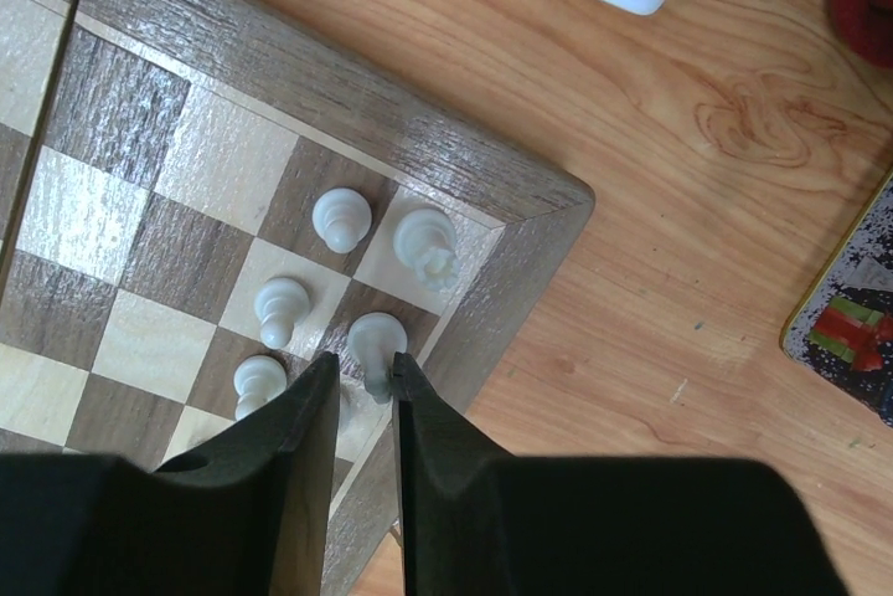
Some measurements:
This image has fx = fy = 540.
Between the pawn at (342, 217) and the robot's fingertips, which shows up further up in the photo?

the pawn at (342, 217)

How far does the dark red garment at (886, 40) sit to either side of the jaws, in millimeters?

right by 145mm

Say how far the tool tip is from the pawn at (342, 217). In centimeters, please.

4.1cm

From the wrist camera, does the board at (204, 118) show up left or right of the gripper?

left

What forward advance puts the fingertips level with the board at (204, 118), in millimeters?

40mm

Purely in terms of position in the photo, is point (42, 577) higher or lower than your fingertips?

lower

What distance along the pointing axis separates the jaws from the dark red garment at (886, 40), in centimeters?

6.9cm

